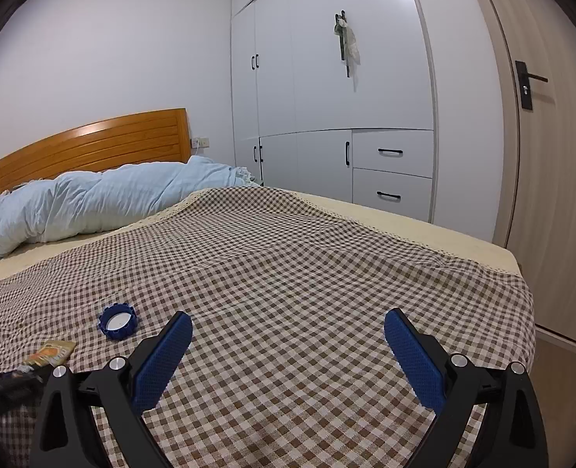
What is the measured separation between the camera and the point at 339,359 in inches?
7.46

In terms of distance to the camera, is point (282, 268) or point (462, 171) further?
point (462, 171)

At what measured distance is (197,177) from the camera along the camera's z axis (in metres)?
0.743

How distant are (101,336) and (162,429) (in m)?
0.159

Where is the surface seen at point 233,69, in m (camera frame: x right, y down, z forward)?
(-0.489, -1.474, 1.747)

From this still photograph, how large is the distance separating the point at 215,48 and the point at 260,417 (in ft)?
8.019

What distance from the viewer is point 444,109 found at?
2.316ft

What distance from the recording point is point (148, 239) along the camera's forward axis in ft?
1.657

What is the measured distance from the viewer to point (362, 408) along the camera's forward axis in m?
0.136

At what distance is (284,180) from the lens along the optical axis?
1607 millimetres

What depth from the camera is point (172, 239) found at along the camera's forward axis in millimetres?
489

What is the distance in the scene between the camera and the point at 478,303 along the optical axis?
21.9 centimetres

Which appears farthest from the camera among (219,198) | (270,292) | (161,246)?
(219,198)

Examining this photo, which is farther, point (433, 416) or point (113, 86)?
point (113, 86)

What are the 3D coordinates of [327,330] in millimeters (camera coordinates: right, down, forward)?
(40, 97, 227)

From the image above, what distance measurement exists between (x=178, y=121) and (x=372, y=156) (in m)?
1.485

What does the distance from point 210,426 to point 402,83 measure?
116.2cm
